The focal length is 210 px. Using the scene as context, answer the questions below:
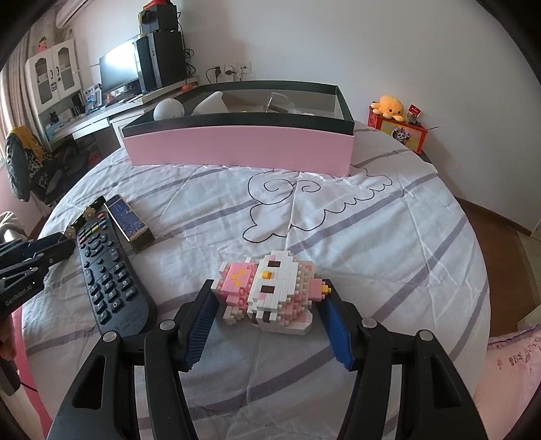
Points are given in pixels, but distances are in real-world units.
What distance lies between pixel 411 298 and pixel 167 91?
1238mm

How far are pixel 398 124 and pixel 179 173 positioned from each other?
110.4cm

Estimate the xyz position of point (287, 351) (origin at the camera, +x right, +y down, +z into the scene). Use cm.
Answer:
(1.1, 5.9, 9.1)

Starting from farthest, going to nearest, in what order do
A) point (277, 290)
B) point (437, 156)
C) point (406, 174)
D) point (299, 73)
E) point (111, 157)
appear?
point (437, 156), point (299, 73), point (111, 157), point (406, 174), point (277, 290)

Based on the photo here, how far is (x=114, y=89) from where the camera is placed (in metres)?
0.957

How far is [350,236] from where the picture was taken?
0.138 metres

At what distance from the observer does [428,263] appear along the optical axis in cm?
11.6

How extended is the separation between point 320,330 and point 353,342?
0.033m

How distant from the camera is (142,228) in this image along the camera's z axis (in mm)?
137

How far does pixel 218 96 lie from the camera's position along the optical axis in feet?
0.799

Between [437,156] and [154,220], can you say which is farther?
[437,156]

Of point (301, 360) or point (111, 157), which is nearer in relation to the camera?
point (301, 360)

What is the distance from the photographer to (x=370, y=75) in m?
0.814

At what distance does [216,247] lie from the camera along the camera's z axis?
138 millimetres

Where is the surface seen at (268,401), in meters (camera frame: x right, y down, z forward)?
(0.001, 0.079, 0.073)

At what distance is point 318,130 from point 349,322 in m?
0.153

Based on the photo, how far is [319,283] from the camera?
10.1 centimetres

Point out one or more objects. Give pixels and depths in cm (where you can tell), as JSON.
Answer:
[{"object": "orange plush toy", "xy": [389, 105], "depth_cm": 77.9}, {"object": "pink storage box", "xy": [237, 147], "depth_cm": 19.3}, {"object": "white striped cover", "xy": [372, 237], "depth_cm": 13.6}, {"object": "chair", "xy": [27, 162]}]
